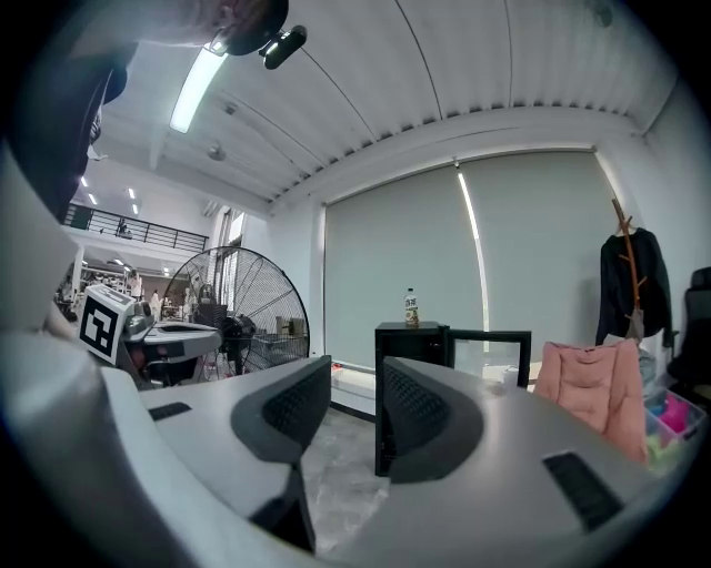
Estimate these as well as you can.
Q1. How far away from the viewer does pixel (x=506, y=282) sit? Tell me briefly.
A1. 1.19m or so.

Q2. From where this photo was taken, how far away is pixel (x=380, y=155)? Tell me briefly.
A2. Around 1.66m.

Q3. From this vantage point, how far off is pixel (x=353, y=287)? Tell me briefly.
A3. I'd say 2.00m.

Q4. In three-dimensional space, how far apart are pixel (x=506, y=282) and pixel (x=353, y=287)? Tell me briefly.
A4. 1.58m or so.

